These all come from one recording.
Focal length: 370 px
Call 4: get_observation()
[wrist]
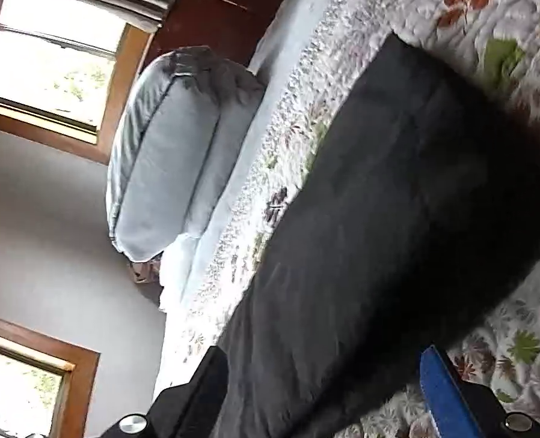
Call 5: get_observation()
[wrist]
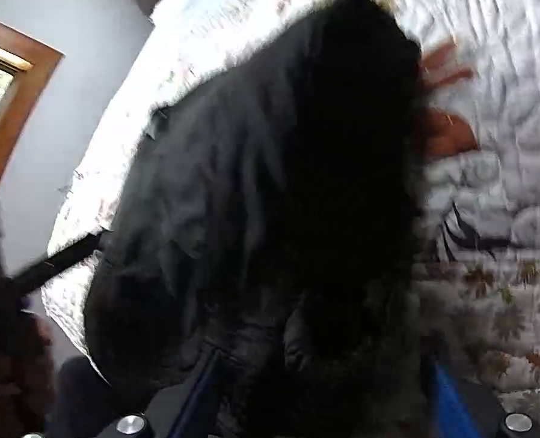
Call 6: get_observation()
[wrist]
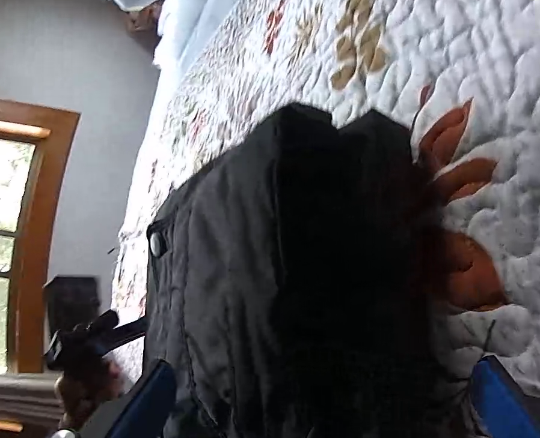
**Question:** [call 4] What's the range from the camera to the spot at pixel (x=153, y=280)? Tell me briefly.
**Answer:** 2.47 m.

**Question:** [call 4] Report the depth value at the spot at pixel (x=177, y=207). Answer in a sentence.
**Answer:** The camera is 1.28 m from the spot at pixel (x=177, y=207).

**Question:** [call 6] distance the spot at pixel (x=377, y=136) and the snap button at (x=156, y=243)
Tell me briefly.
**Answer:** approx 0.17 m

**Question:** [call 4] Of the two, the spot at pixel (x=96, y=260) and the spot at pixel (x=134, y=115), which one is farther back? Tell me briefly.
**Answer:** Farther: the spot at pixel (x=96, y=260)

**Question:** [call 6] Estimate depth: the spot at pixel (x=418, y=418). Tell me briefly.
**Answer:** Looks like 0.13 m.

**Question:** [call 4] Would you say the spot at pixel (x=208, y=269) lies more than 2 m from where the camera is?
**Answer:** No.

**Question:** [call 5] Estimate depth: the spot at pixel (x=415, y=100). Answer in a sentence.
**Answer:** The camera is 0.19 m from the spot at pixel (x=415, y=100).

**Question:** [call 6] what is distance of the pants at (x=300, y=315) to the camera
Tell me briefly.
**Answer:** Roughly 0.12 m.

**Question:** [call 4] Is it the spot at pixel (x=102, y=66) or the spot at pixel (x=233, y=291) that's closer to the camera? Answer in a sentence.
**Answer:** The spot at pixel (x=233, y=291) is closer to the camera.

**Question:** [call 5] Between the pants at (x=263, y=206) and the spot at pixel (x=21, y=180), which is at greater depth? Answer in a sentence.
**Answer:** The spot at pixel (x=21, y=180) is the more distant one.

